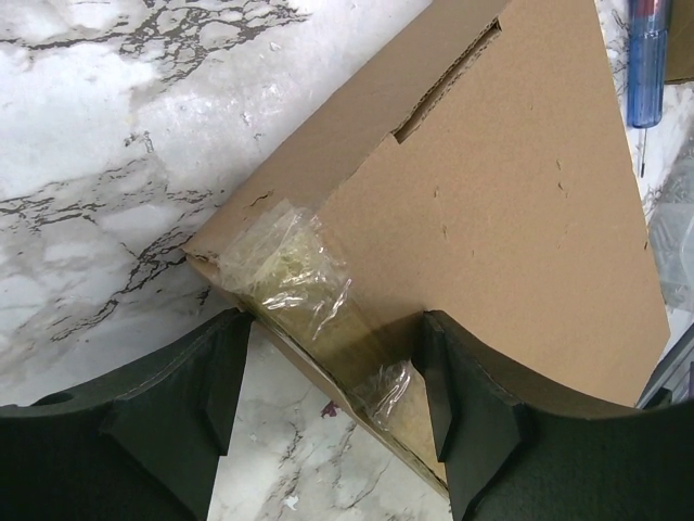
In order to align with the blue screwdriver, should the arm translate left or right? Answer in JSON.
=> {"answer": "right"}
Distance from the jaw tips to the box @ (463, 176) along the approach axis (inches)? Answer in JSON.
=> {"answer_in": 1.3}
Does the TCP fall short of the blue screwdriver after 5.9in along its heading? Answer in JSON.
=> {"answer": true}
